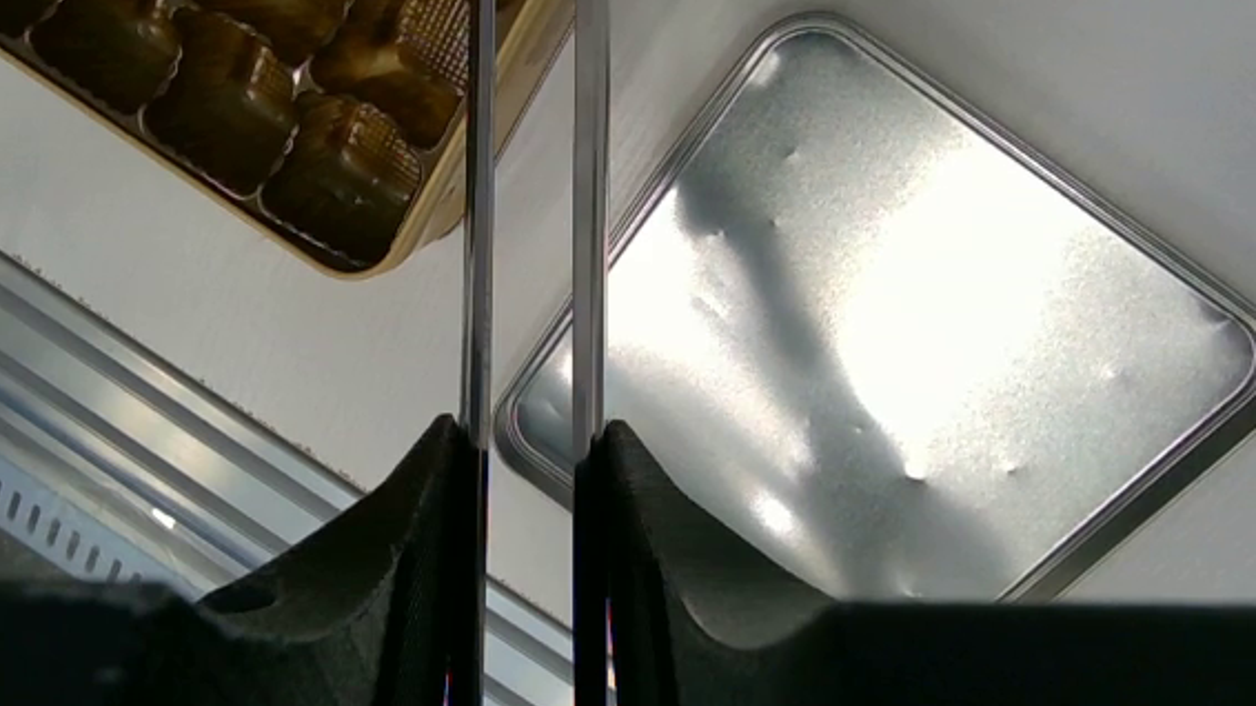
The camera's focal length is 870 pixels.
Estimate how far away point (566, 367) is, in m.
0.31
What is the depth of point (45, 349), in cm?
36.4
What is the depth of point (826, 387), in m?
0.29
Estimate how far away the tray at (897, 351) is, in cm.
27.7
